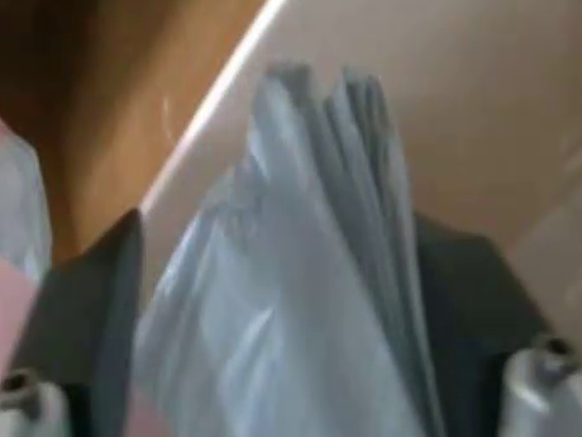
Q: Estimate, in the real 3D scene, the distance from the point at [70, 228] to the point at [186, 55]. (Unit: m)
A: About 0.224 m.
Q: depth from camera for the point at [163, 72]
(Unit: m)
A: About 0.551 m.
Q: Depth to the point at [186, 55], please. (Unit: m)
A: About 0.531 m.
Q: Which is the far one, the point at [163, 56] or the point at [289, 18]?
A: The point at [163, 56].
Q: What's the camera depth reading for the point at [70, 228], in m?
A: About 0.651 m.
